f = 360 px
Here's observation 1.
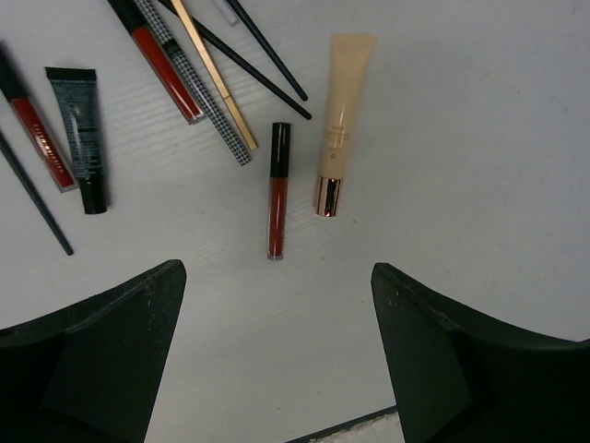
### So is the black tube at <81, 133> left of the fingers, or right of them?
Easy: left.

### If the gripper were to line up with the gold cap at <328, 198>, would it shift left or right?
Looks like right.

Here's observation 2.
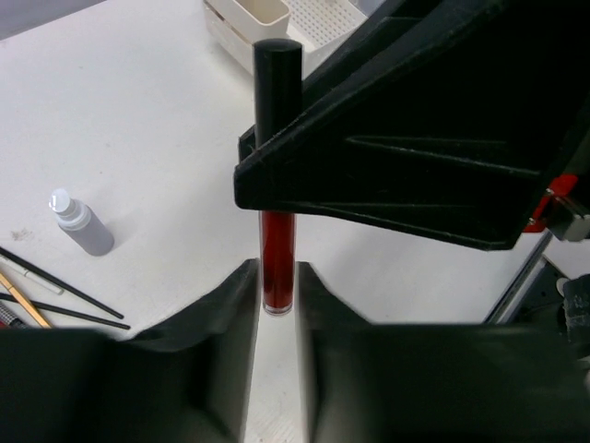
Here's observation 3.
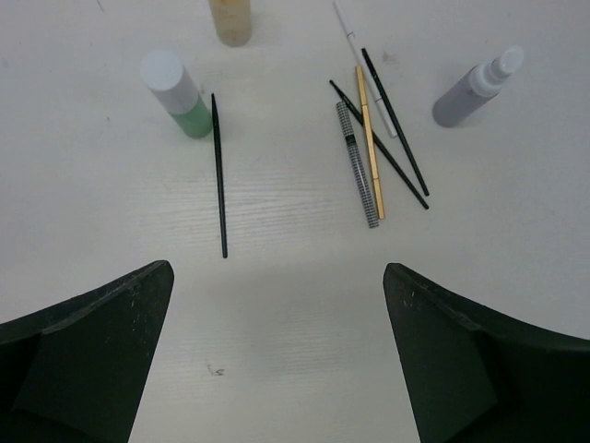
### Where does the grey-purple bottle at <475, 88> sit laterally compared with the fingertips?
155 millimetres right, approximately.

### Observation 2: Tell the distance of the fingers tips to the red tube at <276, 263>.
I estimate 18 millimetres.

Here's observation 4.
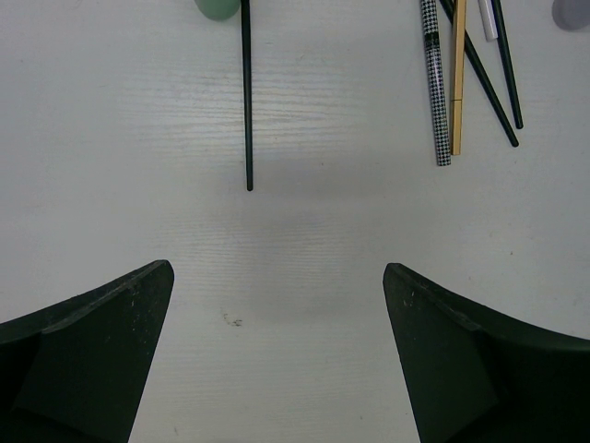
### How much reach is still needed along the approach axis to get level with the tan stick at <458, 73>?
That'd be 165 millimetres.

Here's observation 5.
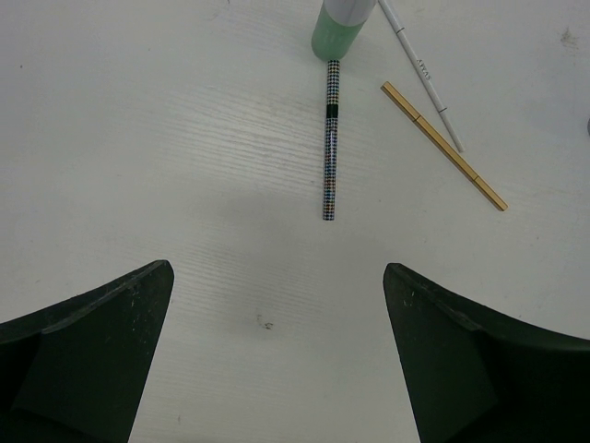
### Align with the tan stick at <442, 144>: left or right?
Right, judging by the image.

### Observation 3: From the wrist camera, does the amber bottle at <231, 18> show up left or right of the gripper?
Should be left.

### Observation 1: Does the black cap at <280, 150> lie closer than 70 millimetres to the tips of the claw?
no

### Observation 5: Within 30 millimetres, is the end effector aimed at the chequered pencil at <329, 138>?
no

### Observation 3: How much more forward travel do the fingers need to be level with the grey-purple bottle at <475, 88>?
193 millimetres along the approach axis.

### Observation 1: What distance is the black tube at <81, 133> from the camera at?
Around 236 millimetres.

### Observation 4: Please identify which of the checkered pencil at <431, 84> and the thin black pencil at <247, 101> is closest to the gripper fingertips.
The thin black pencil — that one's closer.

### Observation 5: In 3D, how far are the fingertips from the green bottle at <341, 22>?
Something like 166 millimetres.

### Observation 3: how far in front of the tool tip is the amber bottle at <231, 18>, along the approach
About 260 millimetres, forward only.

